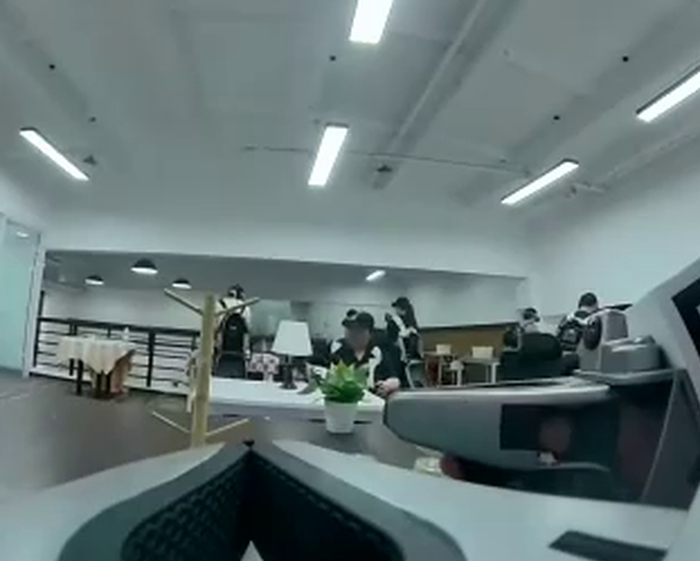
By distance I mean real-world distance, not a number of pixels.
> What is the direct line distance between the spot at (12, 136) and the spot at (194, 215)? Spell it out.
Two hundred eighty-six centimetres.
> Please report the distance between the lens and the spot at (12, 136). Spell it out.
Two hundred seventy-five centimetres.
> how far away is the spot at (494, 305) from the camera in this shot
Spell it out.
Six hundred twelve centimetres.
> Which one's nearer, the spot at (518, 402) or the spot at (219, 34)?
The spot at (518, 402).
